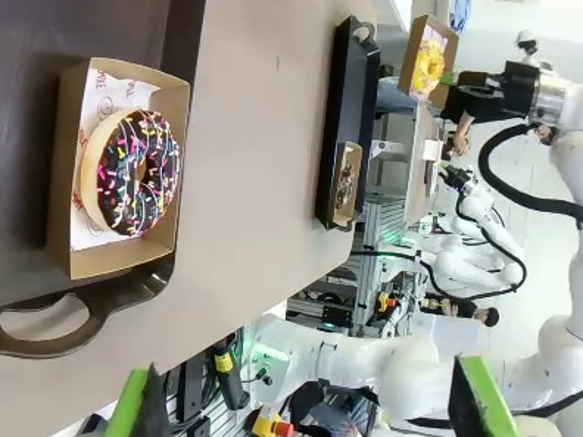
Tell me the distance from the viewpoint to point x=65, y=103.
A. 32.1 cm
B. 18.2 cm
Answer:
A
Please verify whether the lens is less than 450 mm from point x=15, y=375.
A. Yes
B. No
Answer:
A
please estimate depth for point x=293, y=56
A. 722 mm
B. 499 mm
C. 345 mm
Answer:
A
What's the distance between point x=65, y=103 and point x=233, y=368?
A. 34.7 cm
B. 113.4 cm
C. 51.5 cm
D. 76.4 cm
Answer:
D
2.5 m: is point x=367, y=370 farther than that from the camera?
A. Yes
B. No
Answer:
B
